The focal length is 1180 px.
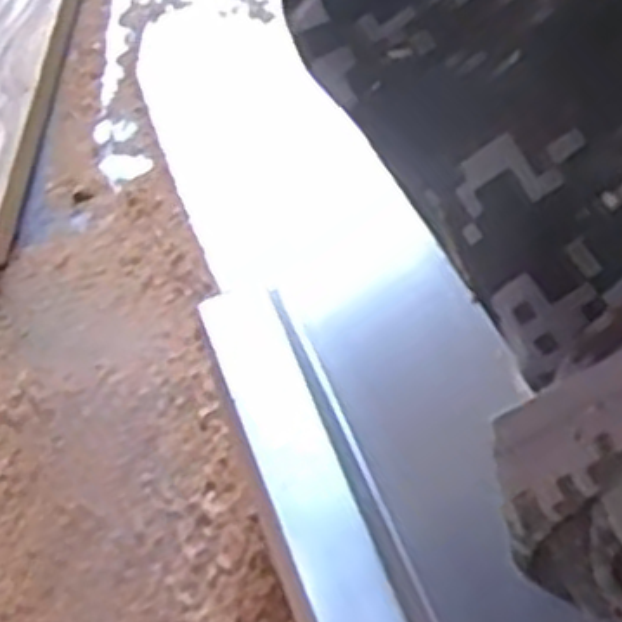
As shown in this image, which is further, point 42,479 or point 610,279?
point 42,479

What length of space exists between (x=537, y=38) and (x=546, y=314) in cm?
6.1

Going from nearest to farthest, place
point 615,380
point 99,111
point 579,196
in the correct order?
point 615,380
point 579,196
point 99,111

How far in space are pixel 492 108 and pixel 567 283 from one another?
42 millimetres

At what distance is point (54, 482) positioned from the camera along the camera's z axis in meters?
0.461

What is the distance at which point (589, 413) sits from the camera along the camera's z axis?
0.242m

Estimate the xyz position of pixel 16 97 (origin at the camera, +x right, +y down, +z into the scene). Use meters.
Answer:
(-0.150, -0.108, 0.587)

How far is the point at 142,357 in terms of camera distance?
1.635 ft

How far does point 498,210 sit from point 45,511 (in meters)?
0.257

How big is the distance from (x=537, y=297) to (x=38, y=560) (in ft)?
0.829

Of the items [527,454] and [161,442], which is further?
[161,442]

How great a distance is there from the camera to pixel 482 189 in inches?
10.40

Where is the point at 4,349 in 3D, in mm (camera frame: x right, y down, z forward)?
(-133, 17, 506)

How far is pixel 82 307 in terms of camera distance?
0.521 m

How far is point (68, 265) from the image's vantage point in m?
0.542

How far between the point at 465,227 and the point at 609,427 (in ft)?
0.185

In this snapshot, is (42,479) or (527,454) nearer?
(527,454)

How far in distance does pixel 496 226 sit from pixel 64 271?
1.034 feet

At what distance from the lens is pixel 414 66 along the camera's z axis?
27.5 centimetres

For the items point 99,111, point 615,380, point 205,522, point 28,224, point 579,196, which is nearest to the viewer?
point 615,380

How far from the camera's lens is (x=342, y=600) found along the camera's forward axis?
31.7 cm

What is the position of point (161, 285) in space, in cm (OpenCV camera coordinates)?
(-6.7, -1.2, 52.8)

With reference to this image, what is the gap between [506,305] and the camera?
0.875 feet
